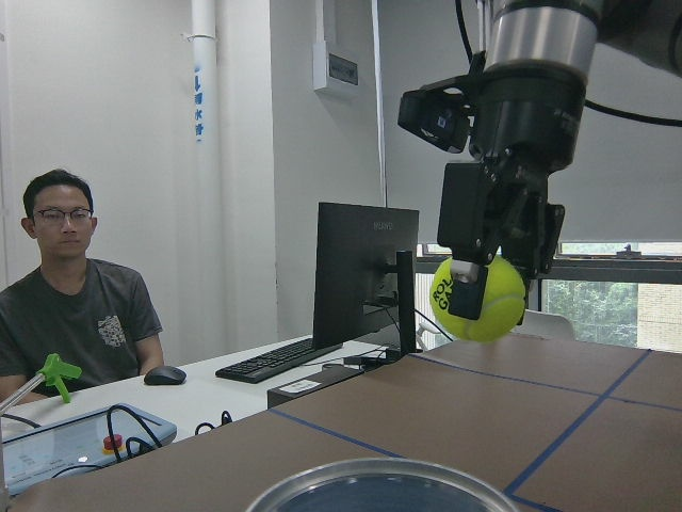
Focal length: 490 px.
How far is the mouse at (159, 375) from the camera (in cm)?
122.5
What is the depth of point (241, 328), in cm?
258.2
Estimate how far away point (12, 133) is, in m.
2.118
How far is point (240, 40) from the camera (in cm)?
247.3
